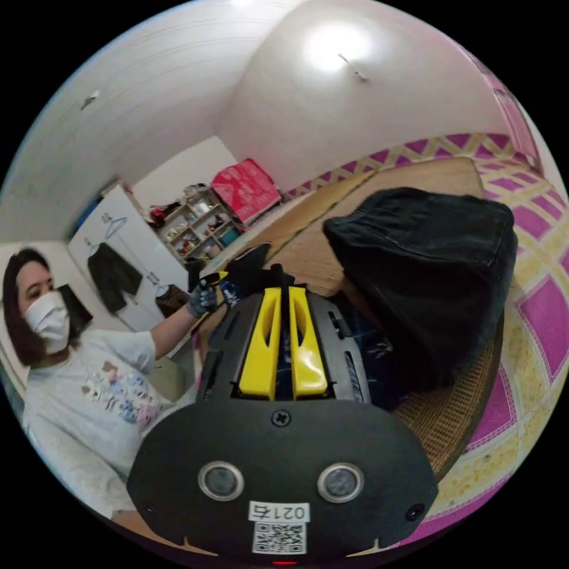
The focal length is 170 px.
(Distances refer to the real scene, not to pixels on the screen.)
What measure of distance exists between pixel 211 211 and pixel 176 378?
8.662 feet

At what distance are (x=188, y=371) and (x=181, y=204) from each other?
260.5 centimetres

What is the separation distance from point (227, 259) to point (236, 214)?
126.4 cm

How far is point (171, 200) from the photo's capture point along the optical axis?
2.339 m

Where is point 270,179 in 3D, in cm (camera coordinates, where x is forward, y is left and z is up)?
(254.6, 27.3, 186.5)

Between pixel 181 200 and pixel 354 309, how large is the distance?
3118 millimetres

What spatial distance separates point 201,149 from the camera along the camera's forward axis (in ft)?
7.722

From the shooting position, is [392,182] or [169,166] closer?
[392,182]

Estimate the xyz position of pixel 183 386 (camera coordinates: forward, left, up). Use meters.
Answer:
(1.724, 1.335, -1.268)

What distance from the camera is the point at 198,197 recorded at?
2.394 metres

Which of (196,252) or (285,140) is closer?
(285,140)

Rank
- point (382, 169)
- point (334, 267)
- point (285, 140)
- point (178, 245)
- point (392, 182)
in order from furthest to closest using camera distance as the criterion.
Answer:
point (178, 245)
point (285, 140)
point (382, 169)
point (392, 182)
point (334, 267)

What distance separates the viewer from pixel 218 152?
8.239ft

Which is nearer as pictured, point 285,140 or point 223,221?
point 285,140

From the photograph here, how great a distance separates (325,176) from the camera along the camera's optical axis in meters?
1.812

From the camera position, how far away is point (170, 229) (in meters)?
2.323

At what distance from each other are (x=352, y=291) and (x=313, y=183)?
2.204 meters

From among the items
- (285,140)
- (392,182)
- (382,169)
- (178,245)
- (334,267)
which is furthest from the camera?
(178,245)

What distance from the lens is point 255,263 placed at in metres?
0.853

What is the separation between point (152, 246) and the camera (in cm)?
183.8

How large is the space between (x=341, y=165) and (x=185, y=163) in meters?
2.796

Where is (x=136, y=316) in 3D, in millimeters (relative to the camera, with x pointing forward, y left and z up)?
(1906, 2261, -420)

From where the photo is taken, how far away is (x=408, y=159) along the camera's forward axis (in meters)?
0.970
